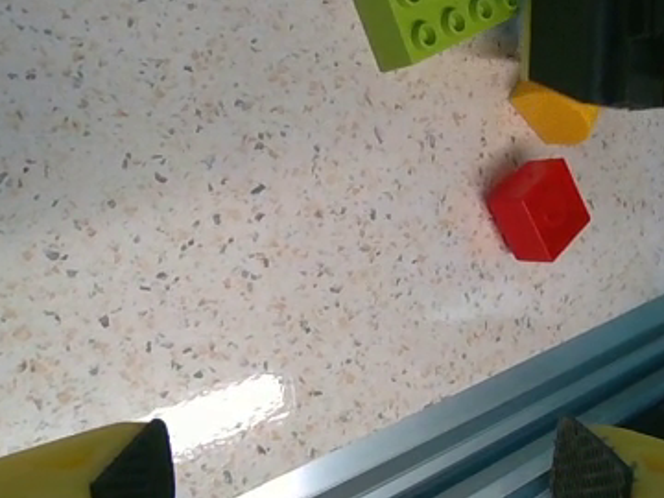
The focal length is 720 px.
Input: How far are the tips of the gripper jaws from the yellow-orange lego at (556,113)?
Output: ~9.3 inches
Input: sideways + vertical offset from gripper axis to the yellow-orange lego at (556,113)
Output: 3.1 inches to the right, then 1.3 inches down
